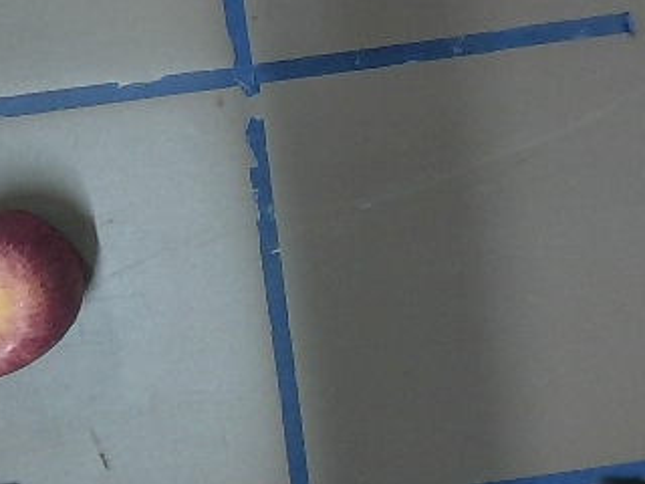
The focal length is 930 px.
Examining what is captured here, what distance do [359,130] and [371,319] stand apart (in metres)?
0.100

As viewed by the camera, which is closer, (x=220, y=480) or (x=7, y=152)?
(x=7, y=152)

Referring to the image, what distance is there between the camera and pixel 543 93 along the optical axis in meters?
0.466

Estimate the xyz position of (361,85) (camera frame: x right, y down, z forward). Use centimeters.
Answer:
(1.9, -7.7, 45.8)

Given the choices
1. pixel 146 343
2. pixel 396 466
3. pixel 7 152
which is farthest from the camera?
pixel 396 466

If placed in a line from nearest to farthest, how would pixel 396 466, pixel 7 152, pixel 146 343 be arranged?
1. pixel 7 152
2. pixel 146 343
3. pixel 396 466

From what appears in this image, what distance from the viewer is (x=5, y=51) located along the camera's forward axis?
43.7 centimetres

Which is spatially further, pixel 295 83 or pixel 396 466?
pixel 396 466

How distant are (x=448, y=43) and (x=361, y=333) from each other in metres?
0.154

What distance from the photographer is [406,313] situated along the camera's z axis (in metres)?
0.493

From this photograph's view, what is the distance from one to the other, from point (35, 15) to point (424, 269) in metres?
0.232

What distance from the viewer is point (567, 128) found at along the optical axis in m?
0.472

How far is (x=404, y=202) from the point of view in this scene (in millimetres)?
476

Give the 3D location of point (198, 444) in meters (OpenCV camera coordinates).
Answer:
(-0.066, 0.108, 0.504)

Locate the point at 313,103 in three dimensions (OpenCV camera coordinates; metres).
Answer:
(-0.004, -0.068, 0.458)

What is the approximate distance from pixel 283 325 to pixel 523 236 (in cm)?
13.0

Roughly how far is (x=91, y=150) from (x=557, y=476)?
30.1 cm

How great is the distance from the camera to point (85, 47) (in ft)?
1.444

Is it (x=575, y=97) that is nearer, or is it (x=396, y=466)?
(x=575, y=97)

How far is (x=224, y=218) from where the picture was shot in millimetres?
471

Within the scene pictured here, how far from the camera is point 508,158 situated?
0.474 metres

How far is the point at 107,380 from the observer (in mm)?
490

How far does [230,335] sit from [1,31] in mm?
192
